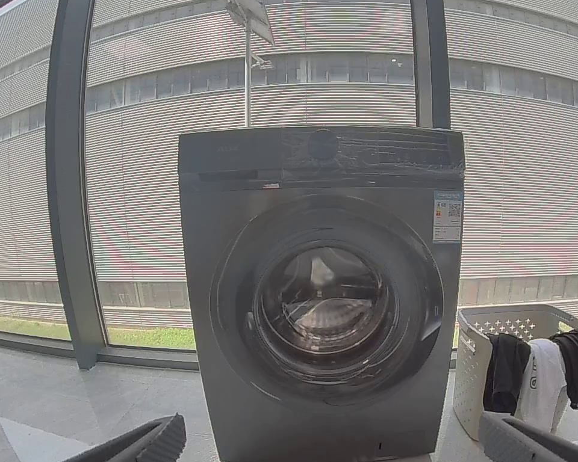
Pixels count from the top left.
- front-most of the spot at pixel 367,190, the spot at pixel 64,160: spot at pixel 367,190
- the spot at pixel 575,263 z distance from camera (centimetres): 104.7
- measured depth of the spot at pixel 409,100 (centimetres): 110.3
- camera range to the spot at pixel 105,61 (centimetres): 124.3
- depth of the spot at pixel 300,215 (centimetres): 62.7
- the spot at pixel 104,372 z-depth (centimetres): 122.0
